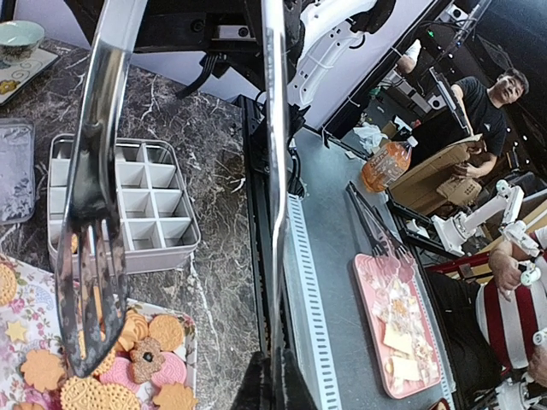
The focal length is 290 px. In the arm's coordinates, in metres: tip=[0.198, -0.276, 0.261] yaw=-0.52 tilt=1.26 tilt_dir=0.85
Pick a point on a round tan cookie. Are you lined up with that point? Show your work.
Round tan cookie: at (166, 329)
Where the gripper would land if lowered straight down: (145, 401)
Error right in the picture ≈ 0.009 m
Error up in the picture ≈ 0.087 m
Picture right, in the arm's axes = (cos(yaw), sin(yaw)) = (cos(-0.52), sin(-0.52)) = (0.868, -0.497)
Picture up, in the arm's axes = (-sin(yaw), cos(yaw)) = (0.497, 0.868)
Move = error right × picture right + error up × picture up = 0.009 × (0.868, -0.497) + 0.087 × (0.497, 0.868) = (0.051, 0.071) m
Target = tip + move = (0.198, -0.276) + (0.051, 0.071) = (0.249, -0.205) m
Distance to move = √(0.051² + 0.071²) = 0.087 m
Lined up (within 0.02 m)? 0.087 ≥ 0.02, so no
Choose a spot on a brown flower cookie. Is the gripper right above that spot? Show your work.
Brown flower cookie: at (147, 358)
Where the gripper would land if lowered straight down: (145, 401)
Error right in the picture ≈ -0.007 m
Error up in the picture ≈ 0.045 m
Picture right, in the arm's axes = (cos(yaw), sin(yaw)) = (cos(-0.52), sin(-0.52)) = (0.868, -0.497)
Picture up, in the arm's axes = (-sin(yaw), cos(yaw)) = (0.497, 0.868)
Move = error right × picture right + error up × picture up = -0.007 × (0.868, -0.497) + 0.045 × (0.497, 0.868) = (0.016, 0.043) m
Target = tip + move = (0.198, -0.276) + (0.016, 0.043) = (0.214, -0.233) m
Distance to move = √(0.016² + 0.043²) = 0.046 m
Lined up (within 0.02 m)? 0.046 ≥ 0.02, so no
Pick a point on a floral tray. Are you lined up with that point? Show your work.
Floral tray: at (31, 307)
Where the gripper would land if lowered straight down: (145, 401)
Error right in the picture ≈ -0.144 m
Error up in the picture ≈ 0.058 m
Picture right, in the arm's axes = (cos(yaw), sin(yaw)) = (cos(-0.52), sin(-0.52)) = (0.868, -0.497)
Picture up, in the arm's axes = (-sin(yaw), cos(yaw)) = (0.497, 0.868)
Move = error right × picture right + error up × picture up = -0.144 × (0.868, -0.497) + 0.058 × (0.497, 0.868) = (-0.096, 0.122) m
Target = tip + move = (0.198, -0.276) + (-0.096, 0.122) = (0.102, -0.154) m
Distance to move = √((-0.096)² + 0.122²) = 0.155 m
Lined up (within 0.02 m)? 0.155 ≥ 0.02, so no
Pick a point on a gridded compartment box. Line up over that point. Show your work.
Gridded compartment box: at (160, 230)
Where the gripper would land if lowered straight down: (145, 401)
Error right in the picture ≈ -0.030 m (measured in the arm's xy plane; from this camera angle, the point appears right of the landing spot)
Error up in the picture ≈ 0.188 m
Picture right, in the arm's axes = (cos(yaw), sin(yaw)) = (cos(-0.52), sin(-0.52)) = (0.868, -0.497)
Picture up, in the arm's axes = (-sin(yaw), cos(yaw)) = (0.497, 0.868)
Move = error right × picture right + error up × picture up = -0.030 × (0.868, -0.497) + 0.188 × (0.497, 0.868) = (0.067, 0.178) m
Target = tip + move = (0.198, -0.276) + (0.067, 0.178) = (0.265, -0.098) m
Distance to move = √(0.067² + 0.178²) = 0.190 m
Lined up before the move (within 0.02 m)? 0.190 ≥ 0.02, so no
